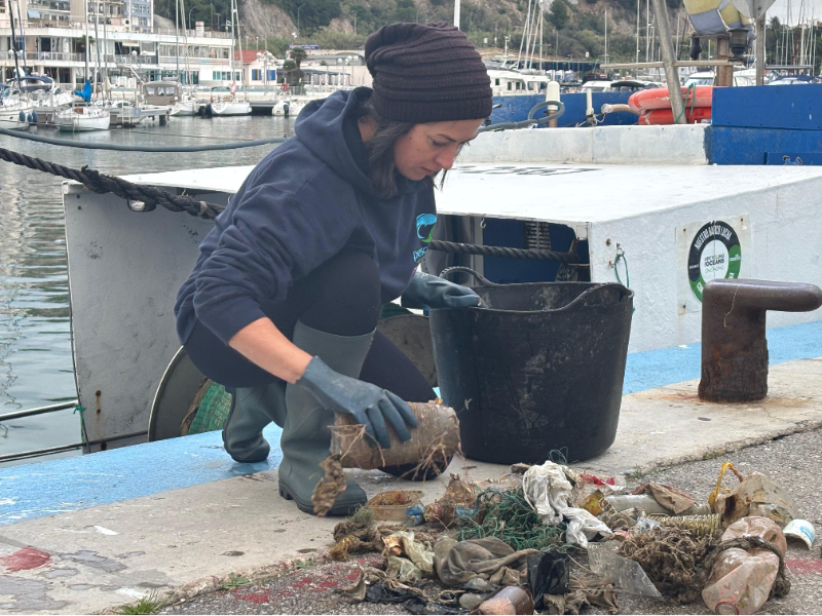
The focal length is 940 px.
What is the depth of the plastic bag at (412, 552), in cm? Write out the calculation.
Endpoints: (383, 538), (433, 563)
Actual size ≈ 13.6 cm
Apparent size = √((433 - 383)² + (563 - 538)²) = 56 px
Distance from the camera = focal length · actual size / apparent size = 940 · 13.6 / 56 = 228.3 cm
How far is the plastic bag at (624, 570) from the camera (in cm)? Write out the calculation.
Endpoints: (587, 553), (661, 595)
Actual size ≈ 20.2 cm
Apparent size = √((661 - 587)² + (595 - 553)²) = 85 px
Distance from the camera = focal length · actual size / apparent size = 940 · 20.2 / 85 = 223.4 cm
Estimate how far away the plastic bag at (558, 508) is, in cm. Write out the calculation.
Endpoints: (529, 467), (588, 544)
Actual size ≈ 25.7 cm
Apparent size = √((588 - 529)² + (544 - 467)²) = 97 px
Distance from the camera = focal length · actual size / apparent size = 940 · 25.7 / 97 = 249.1 cm
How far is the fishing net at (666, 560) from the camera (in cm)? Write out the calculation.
Endpoints: (620, 546), (697, 570)
Actual size ≈ 19.0 cm
Apparent size = √((697 - 620)² + (570 - 546)²) = 81 px
Distance from the camera = focal length · actual size / apparent size = 940 · 19.0 / 81 = 220.5 cm
